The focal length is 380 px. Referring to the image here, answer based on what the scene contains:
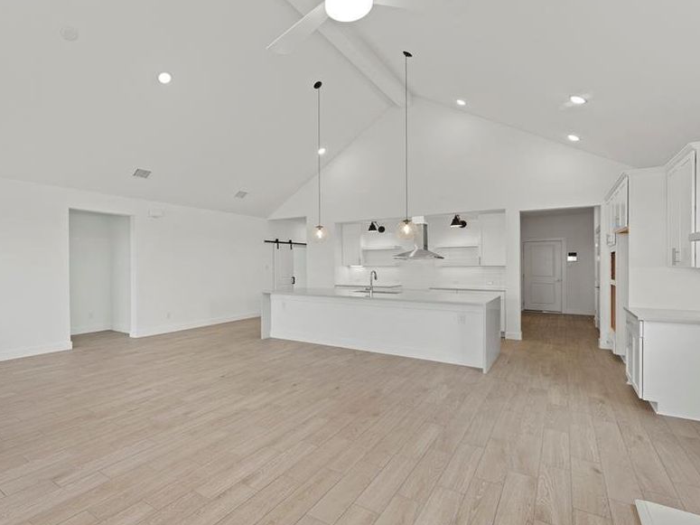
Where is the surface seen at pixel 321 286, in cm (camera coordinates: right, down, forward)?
(-74, 59, 904)

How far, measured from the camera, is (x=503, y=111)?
6.00 metres

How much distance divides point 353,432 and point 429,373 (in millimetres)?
1901

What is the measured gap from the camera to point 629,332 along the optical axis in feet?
13.5

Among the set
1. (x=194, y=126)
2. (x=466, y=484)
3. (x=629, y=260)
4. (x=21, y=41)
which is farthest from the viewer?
(x=194, y=126)

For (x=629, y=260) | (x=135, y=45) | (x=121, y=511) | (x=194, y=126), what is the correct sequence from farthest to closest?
(x=194, y=126)
(x=629, y=260)
(x=135, y=45)
(x=121, y=511)

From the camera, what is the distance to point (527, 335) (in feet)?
24.1

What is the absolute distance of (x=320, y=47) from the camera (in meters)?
5.17

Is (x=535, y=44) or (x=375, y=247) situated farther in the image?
(x=375, y=247)

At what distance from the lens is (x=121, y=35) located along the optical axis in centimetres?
368

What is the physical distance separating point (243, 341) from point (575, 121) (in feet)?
19.2

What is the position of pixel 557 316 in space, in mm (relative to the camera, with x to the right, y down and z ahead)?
(4902, 1308, 9690)

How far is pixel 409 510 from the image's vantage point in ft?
6.89

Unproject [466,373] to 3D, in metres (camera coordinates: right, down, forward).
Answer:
(1.37, 1.34, 4.74)

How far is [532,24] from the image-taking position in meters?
3.29

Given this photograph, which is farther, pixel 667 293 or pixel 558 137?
pixel 558 137

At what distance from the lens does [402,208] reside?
796cm

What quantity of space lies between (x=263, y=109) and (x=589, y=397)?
5.61 metres

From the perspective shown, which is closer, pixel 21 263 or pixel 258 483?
pixel 258 483

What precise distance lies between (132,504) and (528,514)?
217 cm

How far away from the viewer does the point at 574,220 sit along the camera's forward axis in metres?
10.0

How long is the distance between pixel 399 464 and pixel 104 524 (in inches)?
69.2

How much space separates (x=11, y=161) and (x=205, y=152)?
267 cm
